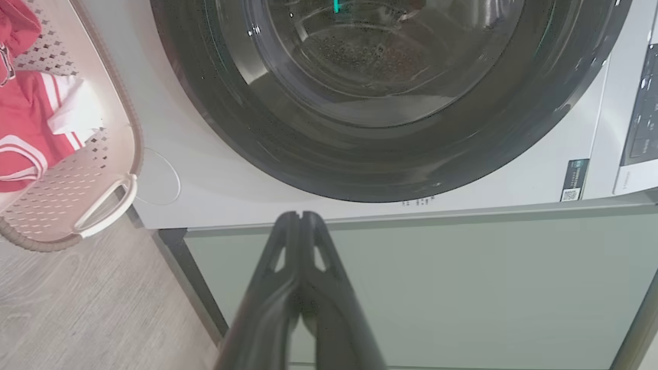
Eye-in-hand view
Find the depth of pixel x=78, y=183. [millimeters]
481
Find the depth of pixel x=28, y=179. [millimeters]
467
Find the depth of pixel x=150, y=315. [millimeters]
725
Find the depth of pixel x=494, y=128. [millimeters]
470
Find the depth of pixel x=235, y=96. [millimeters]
476
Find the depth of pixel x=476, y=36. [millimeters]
454
